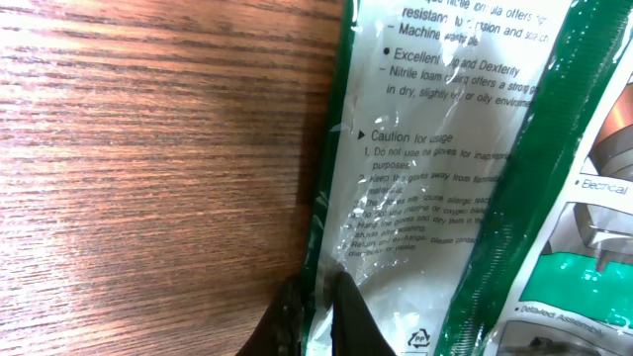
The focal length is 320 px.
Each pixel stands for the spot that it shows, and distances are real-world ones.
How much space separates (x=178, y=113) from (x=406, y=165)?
5.7cm

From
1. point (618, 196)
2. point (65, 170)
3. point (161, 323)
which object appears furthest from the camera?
point (618, 196)

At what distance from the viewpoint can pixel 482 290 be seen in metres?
0.118

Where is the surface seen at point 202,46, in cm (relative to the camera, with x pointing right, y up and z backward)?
(-2.3, 2.7, -6.4)

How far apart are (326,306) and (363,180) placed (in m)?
0.040

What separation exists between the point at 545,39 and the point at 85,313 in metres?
0.134

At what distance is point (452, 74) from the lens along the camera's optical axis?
80 millimetres

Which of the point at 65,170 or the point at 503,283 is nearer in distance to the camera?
the point at 65,170

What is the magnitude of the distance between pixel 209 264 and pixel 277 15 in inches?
2.44

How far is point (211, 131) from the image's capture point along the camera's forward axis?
71 millimetres

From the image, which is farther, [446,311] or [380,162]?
[446,311]

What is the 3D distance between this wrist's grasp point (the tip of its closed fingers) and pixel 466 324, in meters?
0.068

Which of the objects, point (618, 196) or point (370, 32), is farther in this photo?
point (618, 196)

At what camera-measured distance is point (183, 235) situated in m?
0.077

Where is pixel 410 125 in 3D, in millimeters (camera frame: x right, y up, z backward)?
(24, 14, -81)

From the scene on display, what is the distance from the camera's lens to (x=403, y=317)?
4.40 inches

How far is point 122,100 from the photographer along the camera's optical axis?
62 millimetres

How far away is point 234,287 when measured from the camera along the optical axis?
88 mm

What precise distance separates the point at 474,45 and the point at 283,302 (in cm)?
7.8

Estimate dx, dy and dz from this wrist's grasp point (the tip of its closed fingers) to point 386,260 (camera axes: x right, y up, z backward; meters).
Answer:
(0.022, 0.008, -0.004)

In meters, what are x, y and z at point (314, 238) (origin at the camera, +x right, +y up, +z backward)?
(-0.001, -0.016, -0.087)

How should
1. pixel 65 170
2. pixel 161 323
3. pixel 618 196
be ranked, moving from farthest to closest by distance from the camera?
1. pixel 618 196
2. pixel 161 323
3. pixel 65 170

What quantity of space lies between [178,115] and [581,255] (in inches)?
5.63

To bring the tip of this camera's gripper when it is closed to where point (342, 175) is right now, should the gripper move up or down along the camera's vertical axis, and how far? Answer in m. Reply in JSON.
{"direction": "up", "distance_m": 0.035}

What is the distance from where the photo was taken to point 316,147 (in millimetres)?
82

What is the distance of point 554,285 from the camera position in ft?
0.399

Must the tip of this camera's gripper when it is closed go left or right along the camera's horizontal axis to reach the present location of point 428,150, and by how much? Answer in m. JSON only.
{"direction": "right", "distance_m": 0.031}
